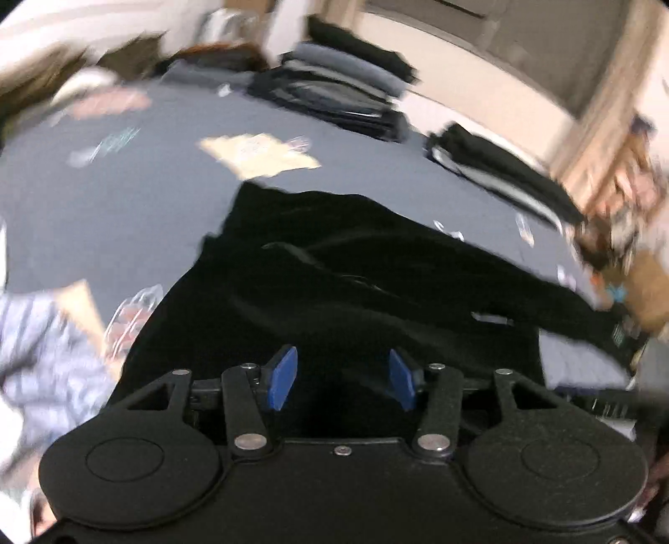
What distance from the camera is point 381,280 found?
361 millimetres

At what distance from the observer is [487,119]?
1.566 m

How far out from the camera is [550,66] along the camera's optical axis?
1264 millimetres

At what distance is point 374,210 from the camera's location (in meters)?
0.457

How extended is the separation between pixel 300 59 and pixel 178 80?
16.79 inches

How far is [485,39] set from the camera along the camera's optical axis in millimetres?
1305

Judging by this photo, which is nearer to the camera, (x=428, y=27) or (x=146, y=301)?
(x=146, y=301)

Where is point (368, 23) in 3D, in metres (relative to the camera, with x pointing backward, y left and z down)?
(-1.369, -0.155, -1.435)

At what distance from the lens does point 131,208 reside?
14.05 inches

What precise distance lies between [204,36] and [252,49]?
77.9 cm

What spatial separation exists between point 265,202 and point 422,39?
1.663 m

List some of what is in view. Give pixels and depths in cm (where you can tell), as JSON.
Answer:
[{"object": "grey bed cover", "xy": [126, 188], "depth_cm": 37.8}, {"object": "striped cloth", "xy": [46, 356]}, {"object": "black garment", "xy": [376, 276], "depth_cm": 36.1}]

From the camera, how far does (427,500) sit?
4.3 cm

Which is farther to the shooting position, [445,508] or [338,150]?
[338,150]

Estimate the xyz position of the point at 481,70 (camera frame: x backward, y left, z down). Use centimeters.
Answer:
(-139.3, -81.7, -117.5)

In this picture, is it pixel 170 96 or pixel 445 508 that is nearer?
pixel 445 508

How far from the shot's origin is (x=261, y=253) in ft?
1.055

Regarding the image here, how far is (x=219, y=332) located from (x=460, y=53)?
1893 millimetres
